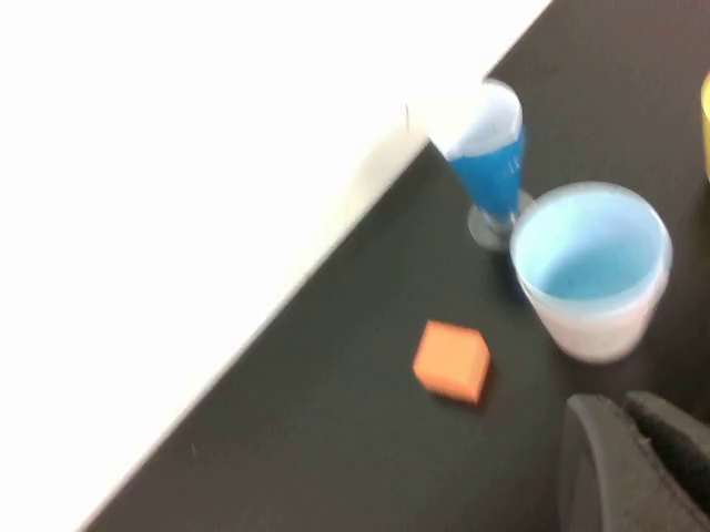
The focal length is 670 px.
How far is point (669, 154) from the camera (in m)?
0.510
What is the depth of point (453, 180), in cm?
56.7
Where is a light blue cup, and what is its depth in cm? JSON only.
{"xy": [590, 249], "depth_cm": 41.7}
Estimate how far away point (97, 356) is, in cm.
44.8
